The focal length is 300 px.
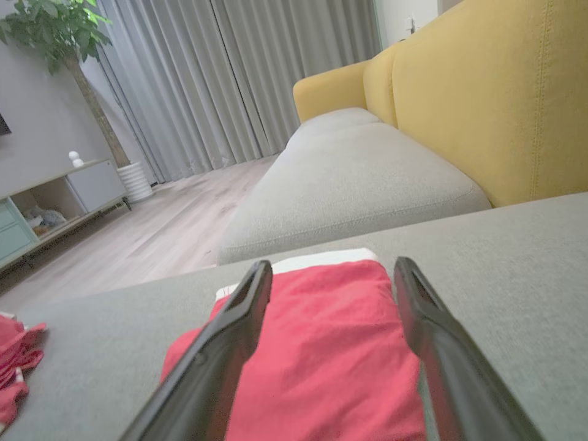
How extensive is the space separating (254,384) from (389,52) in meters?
1.669

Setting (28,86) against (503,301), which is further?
(28,86)

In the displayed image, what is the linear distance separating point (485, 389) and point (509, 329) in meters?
0.178

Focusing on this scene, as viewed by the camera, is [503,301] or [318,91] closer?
[503,301]

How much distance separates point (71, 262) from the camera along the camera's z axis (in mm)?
2054

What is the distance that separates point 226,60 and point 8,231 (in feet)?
8.248

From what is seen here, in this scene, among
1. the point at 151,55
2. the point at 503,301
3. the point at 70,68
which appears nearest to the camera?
the point at 503,301

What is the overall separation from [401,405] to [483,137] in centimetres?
57.0

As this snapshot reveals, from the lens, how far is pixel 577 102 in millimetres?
390

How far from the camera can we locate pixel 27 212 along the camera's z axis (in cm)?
233.2

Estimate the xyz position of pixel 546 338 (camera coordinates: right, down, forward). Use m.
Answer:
(0.165, 0.077, 0.173)

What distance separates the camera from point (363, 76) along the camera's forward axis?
2486 millimetres

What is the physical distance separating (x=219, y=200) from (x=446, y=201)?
2068mm

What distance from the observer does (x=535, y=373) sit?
0.511 feet

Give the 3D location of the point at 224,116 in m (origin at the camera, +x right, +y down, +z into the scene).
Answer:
(-0.779, -1.174, 3.667)

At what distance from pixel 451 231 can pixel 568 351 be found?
0.191 m

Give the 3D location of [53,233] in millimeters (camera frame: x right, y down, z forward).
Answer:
(-1673, 97, 2273)

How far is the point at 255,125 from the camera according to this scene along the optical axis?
367.0cm

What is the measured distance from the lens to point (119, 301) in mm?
434

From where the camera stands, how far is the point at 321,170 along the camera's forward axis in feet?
2.626

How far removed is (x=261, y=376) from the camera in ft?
0.609

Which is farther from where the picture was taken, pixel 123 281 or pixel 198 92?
pixel 198 92

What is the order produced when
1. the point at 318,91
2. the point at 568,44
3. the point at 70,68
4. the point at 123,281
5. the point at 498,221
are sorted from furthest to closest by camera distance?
the point at 70,68, the point at 318,91, the point at 123,281, the point at 568,44, the point at 498,221
